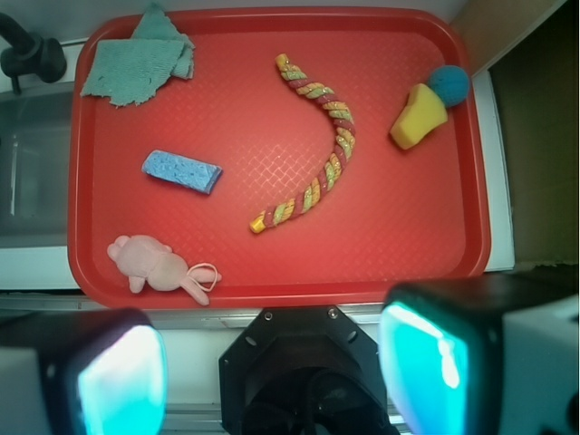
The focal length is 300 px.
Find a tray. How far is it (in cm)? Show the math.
Pixel: (399, 227)
Edge pixels: (70, 166), (480, 148)
Size in pixels = √((480 - 70)² + (166 - 148)²) = 410 px
True size ≈ 40.3 cm
Depth = focal length × true size / size in pixels = 300 × 40.3 / 410 = 29.5 cm
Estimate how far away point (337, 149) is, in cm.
28.6
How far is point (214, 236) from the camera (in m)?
0.285
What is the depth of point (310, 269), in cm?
28.4
